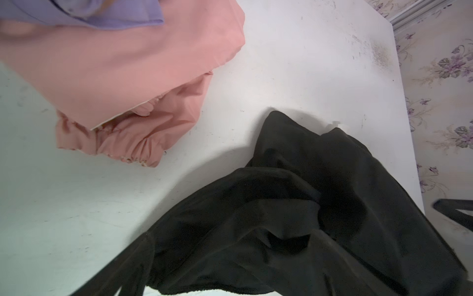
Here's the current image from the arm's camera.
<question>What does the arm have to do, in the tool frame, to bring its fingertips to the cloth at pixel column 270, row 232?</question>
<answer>Right by 3.9 cm, then down by 6.4 cm, then forward by 5.4 cm</answer>
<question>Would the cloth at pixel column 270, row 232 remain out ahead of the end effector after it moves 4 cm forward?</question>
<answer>Yes</answer>
